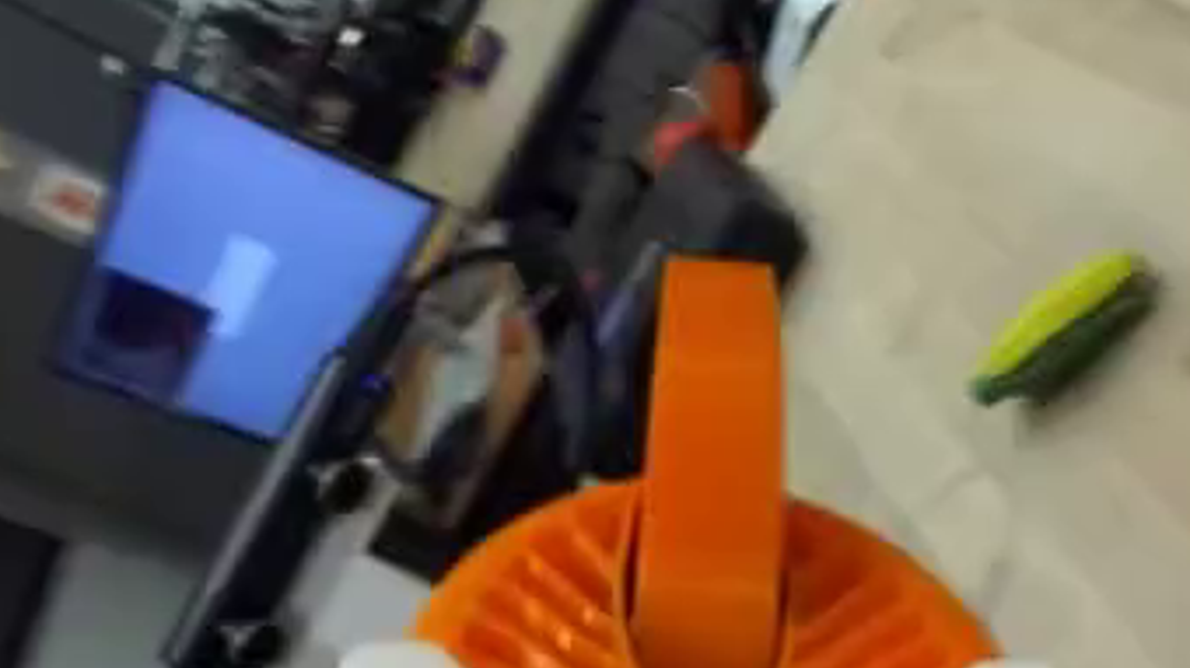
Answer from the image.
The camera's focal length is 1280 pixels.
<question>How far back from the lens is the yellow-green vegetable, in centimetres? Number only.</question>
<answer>55.9</answer>
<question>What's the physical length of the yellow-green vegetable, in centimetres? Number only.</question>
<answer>8.8</answer>
